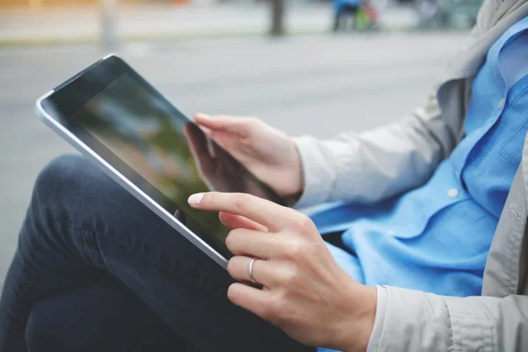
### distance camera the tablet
approximately 60.1 cm

